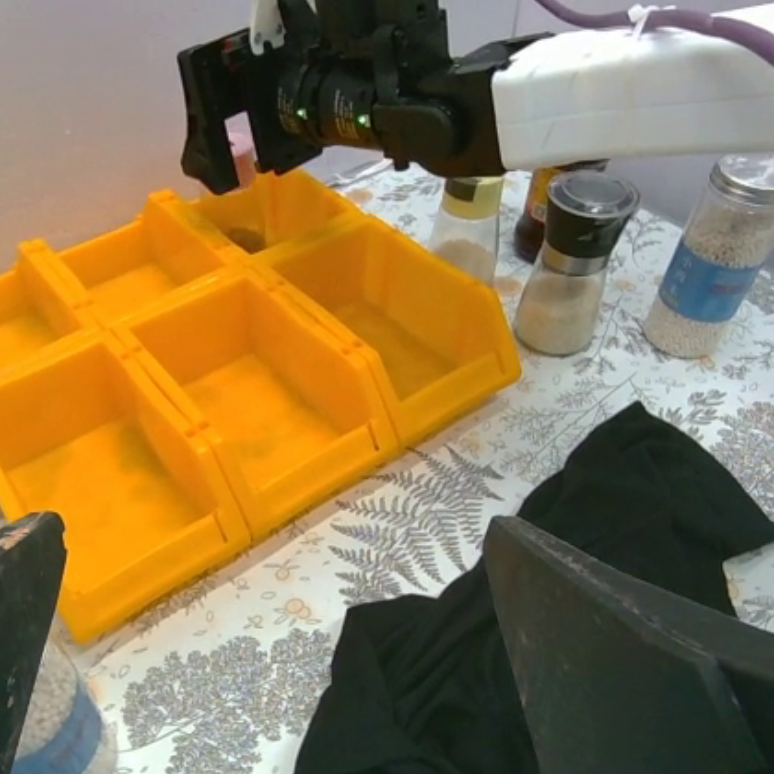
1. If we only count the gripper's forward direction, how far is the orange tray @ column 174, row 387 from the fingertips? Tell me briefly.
Still 9.6 in.
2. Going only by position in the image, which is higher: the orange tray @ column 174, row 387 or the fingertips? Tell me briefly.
The orange tray @ column 174, row 387 is higher in the image.
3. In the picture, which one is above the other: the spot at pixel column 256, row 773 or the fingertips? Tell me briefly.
In the picture, the fingertips are above the spot at pixel column 256, row 773.
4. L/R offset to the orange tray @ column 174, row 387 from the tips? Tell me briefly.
About 2.7 in to the left.
